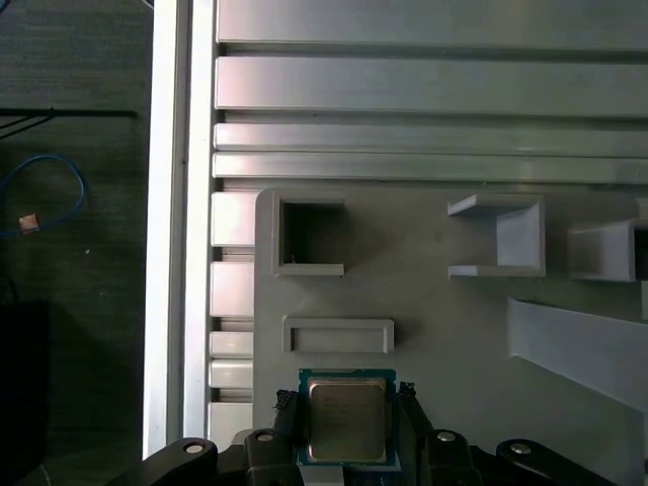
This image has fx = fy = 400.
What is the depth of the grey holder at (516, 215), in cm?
18.8
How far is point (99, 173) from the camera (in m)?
1.089
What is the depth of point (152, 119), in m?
0.231
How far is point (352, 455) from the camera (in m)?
0.145
